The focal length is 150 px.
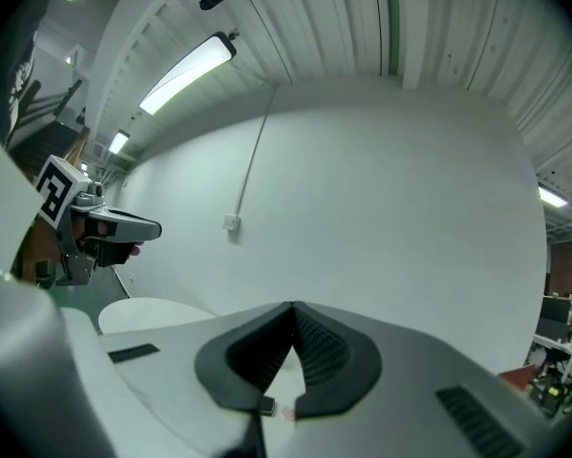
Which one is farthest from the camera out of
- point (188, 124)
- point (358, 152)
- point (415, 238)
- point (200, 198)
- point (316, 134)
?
point (188, 124)

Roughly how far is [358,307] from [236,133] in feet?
4.684

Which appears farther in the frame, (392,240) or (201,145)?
(201,145)

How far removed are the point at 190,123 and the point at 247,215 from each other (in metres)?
1.710

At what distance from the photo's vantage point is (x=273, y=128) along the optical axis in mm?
961

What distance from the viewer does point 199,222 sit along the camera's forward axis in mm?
1057

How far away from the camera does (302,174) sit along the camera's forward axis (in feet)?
2.660

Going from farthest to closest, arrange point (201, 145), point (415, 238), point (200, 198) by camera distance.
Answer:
point (201, 145) > point (200, 198) > point (415, 238)

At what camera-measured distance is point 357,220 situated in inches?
26.19

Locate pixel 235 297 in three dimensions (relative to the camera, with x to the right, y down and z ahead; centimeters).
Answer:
(-29.2, 40.0, 82.9)

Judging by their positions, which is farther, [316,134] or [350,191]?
[316,134]

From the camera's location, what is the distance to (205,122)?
136.4cm

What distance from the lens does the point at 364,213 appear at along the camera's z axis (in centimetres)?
65.8

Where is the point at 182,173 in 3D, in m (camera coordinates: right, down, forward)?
(-1.032, -0.547, 1.308)

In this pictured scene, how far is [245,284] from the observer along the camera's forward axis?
822 mm

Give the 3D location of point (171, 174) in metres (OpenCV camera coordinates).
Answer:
(-1.274, -0.598, 1.419)

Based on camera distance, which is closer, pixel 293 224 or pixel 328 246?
pixel 328 246

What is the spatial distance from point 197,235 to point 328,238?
3.017 feet

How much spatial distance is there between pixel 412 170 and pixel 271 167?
78.7cm

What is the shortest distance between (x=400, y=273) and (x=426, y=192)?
40.7 centimetres

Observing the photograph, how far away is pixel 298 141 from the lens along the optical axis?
863mm

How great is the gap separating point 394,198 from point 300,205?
1.524 ft

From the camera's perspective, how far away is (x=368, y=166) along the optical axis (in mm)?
684
